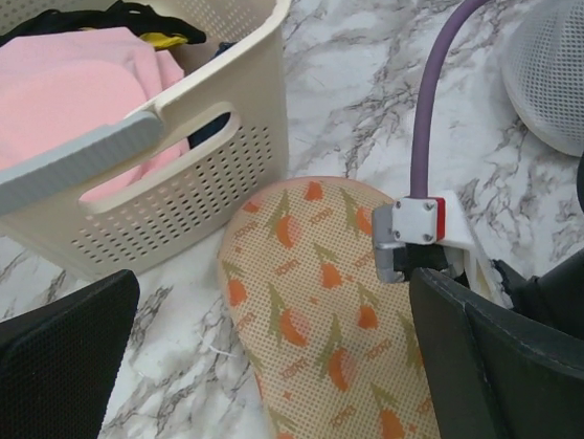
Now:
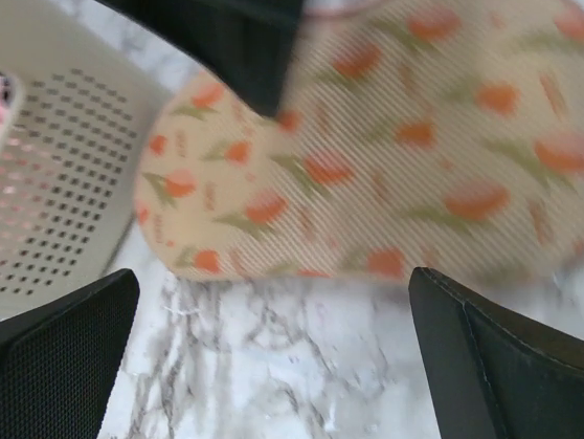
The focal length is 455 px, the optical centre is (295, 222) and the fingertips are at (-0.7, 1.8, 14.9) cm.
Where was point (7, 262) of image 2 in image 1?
[109, 235]
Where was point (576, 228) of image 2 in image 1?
out of view
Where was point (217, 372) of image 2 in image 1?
[223, 417]
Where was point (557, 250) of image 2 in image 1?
out of view
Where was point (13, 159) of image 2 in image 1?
[185, 172]
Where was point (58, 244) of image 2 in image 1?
[148, 237]
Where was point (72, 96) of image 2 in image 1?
[248, 144]
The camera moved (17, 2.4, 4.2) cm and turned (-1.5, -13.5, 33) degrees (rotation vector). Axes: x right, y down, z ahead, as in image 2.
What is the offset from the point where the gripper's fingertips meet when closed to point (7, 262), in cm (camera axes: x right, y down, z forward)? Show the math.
Match in image 1: (109, 235)
Lens distortion: small
Corrected for the turn = (109, 235) rotated by (1.5, 13.5, -33) degrees = (251, 287)
Shift in x = 251 - 7 = 244 px
Pixels from centre = 251 - 295 = -44 px
Depth = (focal length × move right - pixels from centre × move ahead) / shift = (455 × 17 - (-44) × 4.2) / 244 = (7735 - (-184.8)) / 244 = 7919.8 / 244 = 32.5 cm
Right of the camera ≈ -20.8 cm
Down from the camera ≈ 2.9 cm
From the fingertips = (right, down, depth) - fingertips = (-20.8, 2.9, 32.5) - (-0.7, 1.8, 14.9) = (-20.1, 1.1, 17.6) cm
Between the fingers? no
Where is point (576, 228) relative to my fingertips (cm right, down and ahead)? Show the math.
Match in image 1: out of view, so can't triangulate
Depth ≈ 20.2 cm
Right of the camera = (x - centre x) × depth / focal length = (576 - 295) × 20.2 / 455 = 12.5 cm
Down from the camera = (y - centre y) × depth / focal length = (228 - 222) × 20.2 / 455 = 0.3 cm
From the fingertips = (right, down, depth) - fingertips = (12.5, 0.3, 20.2) - (-0.7, 1.8, 14.9) = (13.2, -1.5, 5.3) cm
Between the fingers? no
